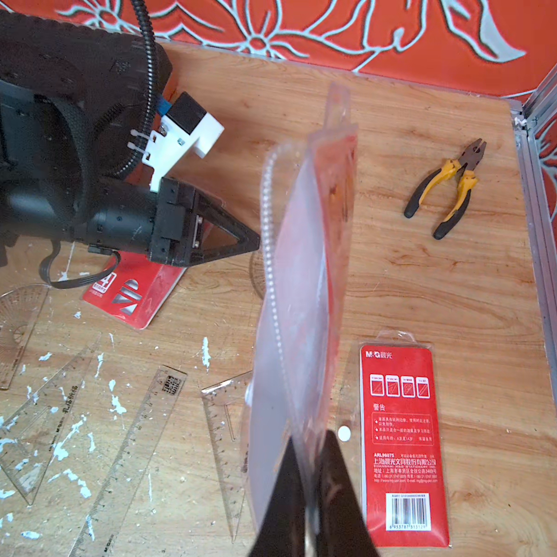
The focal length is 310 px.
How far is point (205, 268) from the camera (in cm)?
35.3
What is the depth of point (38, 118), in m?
0.189
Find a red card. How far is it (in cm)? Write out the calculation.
Location: (404, 495)
Opposite edges: (362, 449), (439, 442)
Apparent size = sqrt((439 - 362)^2 + (449 - 442)^2) = 77 px
Actual size ≈ 7.7 cm
Depth = focal length * actual size / apparent size = 310 * 7.7 / 77 = 31.0 cm
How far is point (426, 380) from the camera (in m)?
0.325
